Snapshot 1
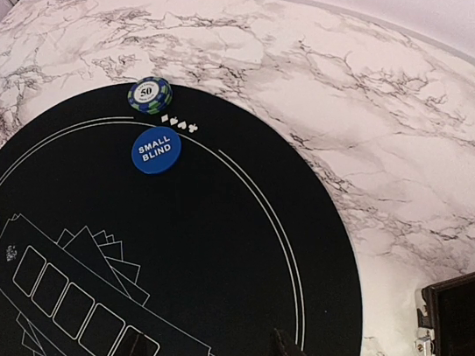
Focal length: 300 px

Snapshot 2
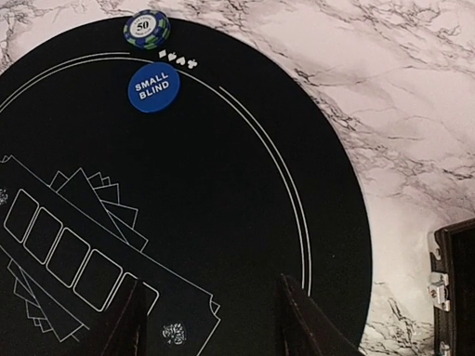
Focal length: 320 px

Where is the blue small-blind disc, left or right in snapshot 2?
left
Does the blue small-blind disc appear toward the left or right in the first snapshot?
left
